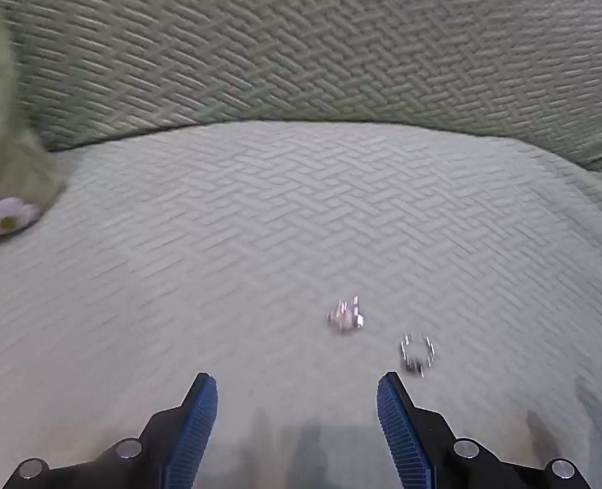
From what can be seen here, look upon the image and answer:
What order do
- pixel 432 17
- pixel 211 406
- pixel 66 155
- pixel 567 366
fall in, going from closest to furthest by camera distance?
pixel 211 406, pixel 567 366, pixel 432 17, pixel 66 155

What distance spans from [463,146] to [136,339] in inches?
12.05

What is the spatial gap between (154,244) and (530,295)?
0.271 metres

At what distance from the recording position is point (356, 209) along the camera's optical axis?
242mm

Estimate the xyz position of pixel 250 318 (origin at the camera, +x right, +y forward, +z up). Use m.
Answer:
(-0.029, 0.198, -0.042)

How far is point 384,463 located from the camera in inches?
6.43

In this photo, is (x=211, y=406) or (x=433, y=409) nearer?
(x=211, y=406)

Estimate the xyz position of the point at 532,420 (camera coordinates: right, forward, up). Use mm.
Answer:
(160, 179, -112)

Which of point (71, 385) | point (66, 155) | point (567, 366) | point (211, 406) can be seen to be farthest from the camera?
point (66, 155)

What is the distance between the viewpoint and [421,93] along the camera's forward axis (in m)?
0.275

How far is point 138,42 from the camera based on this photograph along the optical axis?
21.0cm

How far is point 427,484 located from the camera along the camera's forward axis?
0.211 ft

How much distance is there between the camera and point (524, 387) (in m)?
0.190

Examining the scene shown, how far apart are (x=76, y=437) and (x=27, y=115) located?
0.255 meters

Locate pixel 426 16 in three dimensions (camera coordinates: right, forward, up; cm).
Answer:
(9.7, 22.2, 18.1)

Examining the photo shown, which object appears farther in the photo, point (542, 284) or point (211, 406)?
point (542, 284)

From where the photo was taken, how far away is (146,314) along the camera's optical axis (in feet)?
0.630

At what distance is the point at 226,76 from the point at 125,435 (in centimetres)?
25.4

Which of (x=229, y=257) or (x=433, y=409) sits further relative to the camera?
(x=229, y=257)

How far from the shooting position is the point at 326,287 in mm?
211

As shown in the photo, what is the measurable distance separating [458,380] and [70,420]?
0.236m

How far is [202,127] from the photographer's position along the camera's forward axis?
271mm

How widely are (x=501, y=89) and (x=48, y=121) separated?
40.1cm
